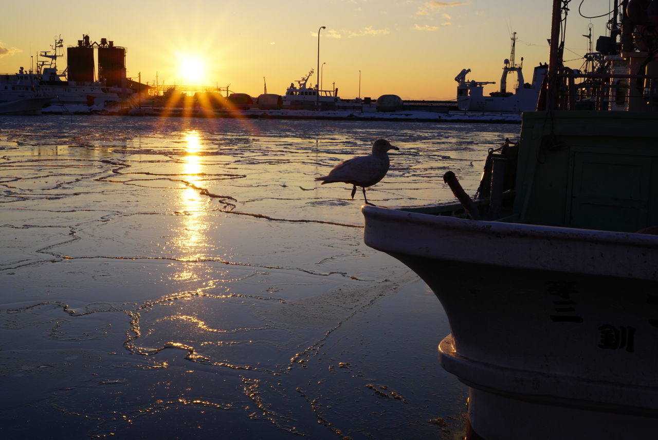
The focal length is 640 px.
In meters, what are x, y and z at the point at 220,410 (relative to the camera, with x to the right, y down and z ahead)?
(-0.52, 0.93, 3.09)

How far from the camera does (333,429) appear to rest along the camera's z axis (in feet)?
9.65

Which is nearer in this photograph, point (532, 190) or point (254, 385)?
point (254, 385)

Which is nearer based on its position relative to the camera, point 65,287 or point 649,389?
point 649,389

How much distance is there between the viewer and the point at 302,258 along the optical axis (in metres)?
5.88

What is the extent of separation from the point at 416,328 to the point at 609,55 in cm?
940

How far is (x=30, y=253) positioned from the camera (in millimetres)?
5828

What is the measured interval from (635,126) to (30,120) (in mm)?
46092

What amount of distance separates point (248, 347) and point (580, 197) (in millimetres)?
2232

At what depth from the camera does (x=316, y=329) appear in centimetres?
421

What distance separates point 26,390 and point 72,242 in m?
3.30

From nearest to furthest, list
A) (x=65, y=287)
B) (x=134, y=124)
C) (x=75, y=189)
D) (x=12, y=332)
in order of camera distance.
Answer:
(x=12, y=332), (x=65, y=287), (x=75, y=189), (x=134, y=124)

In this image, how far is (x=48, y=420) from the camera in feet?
9.67

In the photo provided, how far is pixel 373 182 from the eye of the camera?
6094 mm

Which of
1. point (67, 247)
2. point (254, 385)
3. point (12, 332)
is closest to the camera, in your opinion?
point (254, 385)

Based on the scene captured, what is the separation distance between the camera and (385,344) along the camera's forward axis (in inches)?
156

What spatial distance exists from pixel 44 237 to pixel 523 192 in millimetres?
4799

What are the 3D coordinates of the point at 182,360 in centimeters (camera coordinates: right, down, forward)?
(-84, 81, 365)

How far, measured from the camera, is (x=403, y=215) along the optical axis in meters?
2.39

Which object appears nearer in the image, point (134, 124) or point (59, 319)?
point (59, 319)

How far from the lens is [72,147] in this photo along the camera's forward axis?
62.8 ft

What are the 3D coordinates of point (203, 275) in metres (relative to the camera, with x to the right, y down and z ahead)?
(-1.05, 0.46, 5.36)

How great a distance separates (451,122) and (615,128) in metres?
52.3
